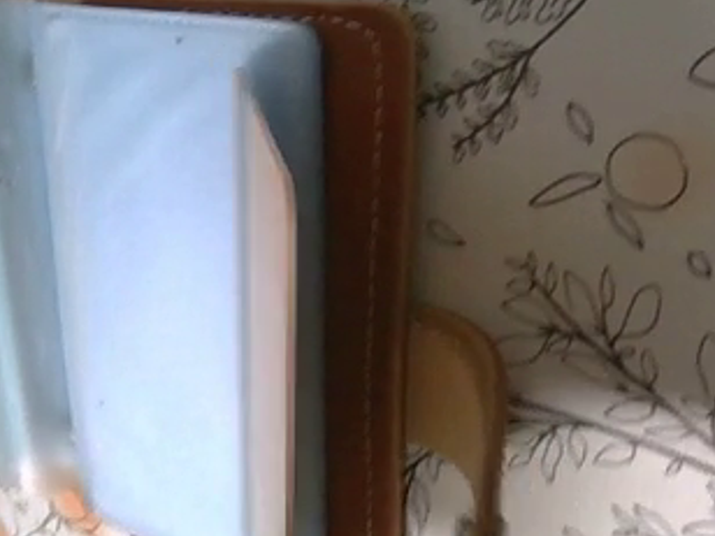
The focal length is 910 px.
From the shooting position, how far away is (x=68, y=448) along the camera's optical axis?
0.176 m

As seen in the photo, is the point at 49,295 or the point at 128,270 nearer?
the point at 128,270

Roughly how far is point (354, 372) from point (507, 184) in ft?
0.115

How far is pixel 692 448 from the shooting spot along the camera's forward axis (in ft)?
0.367

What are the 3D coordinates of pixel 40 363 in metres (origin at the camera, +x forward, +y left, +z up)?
(0.171, 0.061, -0.018)

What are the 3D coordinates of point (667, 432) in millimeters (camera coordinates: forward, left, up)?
(113, -37, -20)

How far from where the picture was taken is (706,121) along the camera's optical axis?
3.96 inches

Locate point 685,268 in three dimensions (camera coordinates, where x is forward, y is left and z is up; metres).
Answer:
(0.106, -0.037, 0.000)

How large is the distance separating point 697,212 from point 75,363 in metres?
0.110

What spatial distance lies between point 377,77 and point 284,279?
0.029 meters

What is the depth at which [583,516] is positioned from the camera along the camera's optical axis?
0.403 feet

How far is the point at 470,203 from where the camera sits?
0.120 meters

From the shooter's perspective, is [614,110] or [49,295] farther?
[49,295]

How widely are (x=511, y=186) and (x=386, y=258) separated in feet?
0.064

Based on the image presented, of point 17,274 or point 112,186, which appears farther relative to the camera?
point 17,274

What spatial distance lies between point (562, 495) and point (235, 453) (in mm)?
50

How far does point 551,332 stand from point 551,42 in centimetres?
3.6

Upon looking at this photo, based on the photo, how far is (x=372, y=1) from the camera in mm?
118

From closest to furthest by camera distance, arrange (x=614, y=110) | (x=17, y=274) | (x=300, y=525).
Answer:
(x=614, y=110)
(x=300, y=525)
(x=17, y=274)

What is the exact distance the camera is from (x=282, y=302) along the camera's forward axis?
0.397 ft

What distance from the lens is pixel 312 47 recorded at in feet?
0.381

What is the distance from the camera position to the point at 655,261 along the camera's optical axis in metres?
0.108

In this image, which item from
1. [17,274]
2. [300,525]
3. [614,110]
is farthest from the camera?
[17,274]
